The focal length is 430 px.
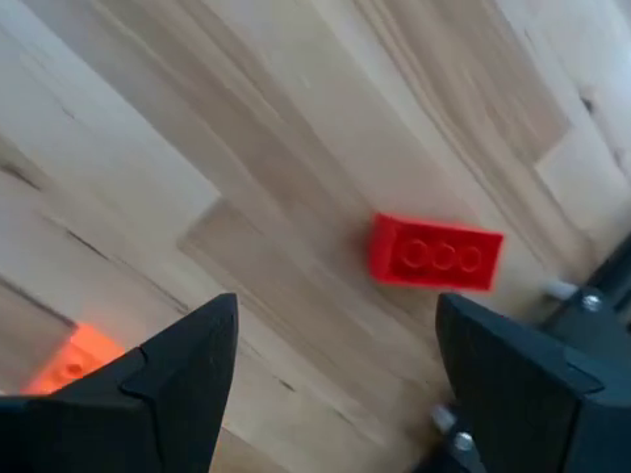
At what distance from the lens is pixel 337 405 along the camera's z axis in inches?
9.58

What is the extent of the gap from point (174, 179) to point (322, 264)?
3.32 inches

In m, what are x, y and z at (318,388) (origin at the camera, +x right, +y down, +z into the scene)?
(0.002, 0.084, 0.236)

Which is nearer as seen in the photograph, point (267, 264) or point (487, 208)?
point (267, 264)

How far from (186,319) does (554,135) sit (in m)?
0.241

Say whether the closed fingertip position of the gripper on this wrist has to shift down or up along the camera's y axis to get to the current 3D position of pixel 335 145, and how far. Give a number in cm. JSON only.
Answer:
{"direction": "up", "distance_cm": 6.3}

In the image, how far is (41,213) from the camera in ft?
0.570

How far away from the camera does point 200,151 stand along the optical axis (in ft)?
0.618

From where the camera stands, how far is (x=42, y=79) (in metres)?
0.163

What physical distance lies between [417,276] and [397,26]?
0.398ft

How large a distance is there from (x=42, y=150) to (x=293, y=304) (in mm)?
133

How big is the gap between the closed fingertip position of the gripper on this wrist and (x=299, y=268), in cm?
10.8

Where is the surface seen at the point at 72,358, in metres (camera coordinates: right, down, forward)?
(-0.112, 0.056, 0.190)

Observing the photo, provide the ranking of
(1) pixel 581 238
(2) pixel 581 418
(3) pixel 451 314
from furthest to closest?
(1) pixel 581 238, (3) pixel 451 314, (2) pixel 581 418

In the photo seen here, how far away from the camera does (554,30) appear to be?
23.1cm

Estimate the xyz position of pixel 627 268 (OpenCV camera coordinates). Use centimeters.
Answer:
(19.1, 2.0, 26.5)

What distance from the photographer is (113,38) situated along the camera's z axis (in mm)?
168

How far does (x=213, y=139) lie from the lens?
7.44 inches

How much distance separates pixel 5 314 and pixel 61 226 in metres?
0.046

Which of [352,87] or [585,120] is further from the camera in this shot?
[585,120]

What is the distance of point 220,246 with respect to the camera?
20.1 centimetres

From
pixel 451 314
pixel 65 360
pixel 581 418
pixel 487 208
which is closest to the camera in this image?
pixel 581 418

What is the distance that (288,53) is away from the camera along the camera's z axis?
0.191 metres

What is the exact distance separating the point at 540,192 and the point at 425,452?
17.6 centimetres

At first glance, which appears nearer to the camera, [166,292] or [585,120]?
[166,292]

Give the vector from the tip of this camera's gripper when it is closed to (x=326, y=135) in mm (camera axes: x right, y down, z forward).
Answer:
(-1, -67, 96)

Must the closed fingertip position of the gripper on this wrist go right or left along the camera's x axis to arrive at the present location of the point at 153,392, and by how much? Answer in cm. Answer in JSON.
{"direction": "left", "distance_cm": 3.0}
